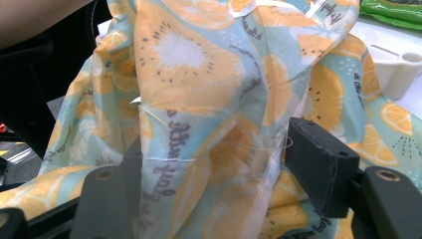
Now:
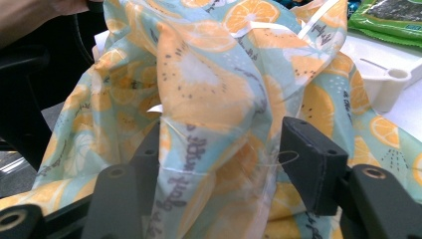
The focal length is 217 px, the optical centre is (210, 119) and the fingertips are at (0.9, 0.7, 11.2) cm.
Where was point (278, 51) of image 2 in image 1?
[284, 29]
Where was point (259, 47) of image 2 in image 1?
[264, 25]
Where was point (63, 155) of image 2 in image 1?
[68, 141]
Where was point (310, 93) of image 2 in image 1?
[318, 75]
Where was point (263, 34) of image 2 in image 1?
[268, 12]
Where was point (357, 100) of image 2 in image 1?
[368, 85]
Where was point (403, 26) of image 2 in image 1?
[418, 10]
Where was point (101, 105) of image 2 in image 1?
[102, 87]
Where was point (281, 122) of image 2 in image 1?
[286, 105]
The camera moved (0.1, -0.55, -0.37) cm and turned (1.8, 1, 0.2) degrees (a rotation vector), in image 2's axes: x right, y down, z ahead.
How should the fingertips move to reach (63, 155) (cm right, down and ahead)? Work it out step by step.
Match in image 1: (68, 141)
Lens distortion: small
Corrected for the turn = (68, 141) rotated by (-1.8, -1, -0.2) degrees = (62, 149)
Disparity in y = 149 - 155 = -6 px, too small to triangulate
Estimated depth ≈ 13.4 cm
Right of the camera = (x - centre x) * depth / focal length = (63 - 210) * 13.4 / 217 = -9.1 cm
Down from the camera = (y - centre y) * depth / focal length = (155 - 119) * 13.4 / 217 = 2.2 cm
From the fingertips = (right, down, depth) - fingertips = (-9.1, 2.2, 13.4) - (0.9, 0.7, 11.2) = (-10.0, 1.5, 2.2) cm
If I closed now, would that point be between the fingertips? no
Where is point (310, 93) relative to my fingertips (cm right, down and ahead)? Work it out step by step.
Match in image 1: (318, 75)
Lens distortion: small
Corrected for the turn = (318, 75) rotated by (-1.8, -1, -0.2) degrees = (313, 82)
Disparity in y = 82 - 93 = -11 px
Pixels from centre = 82 - 119 = -37 px
Depth = (focal length * move down - pixels from centre * move ahead) / disparity = (217 * (-0.55) - (-37) * (-0.37)) / (-11) = (-119.35 - 13.69) / (-11) = -133.04 / (-11) = 12.1 cm
Right of the camera = (x - centre x) * depth / focal length = (310 - 210) * 12.1 / 217 = 5.6 cm
Down from the camera = (y - centre y) * depth / focal length = (93 - 119) * 12.1 / 217 = -1.4 cm
From the fingertips = (right, down, depth) - fingertips = (5.6, -1.4, 12.1) - (0.9, 0.7, 11.2) = (4.7, -2.1, 0.9) cm
If I closed now, would that point be between the fingertips? maybe
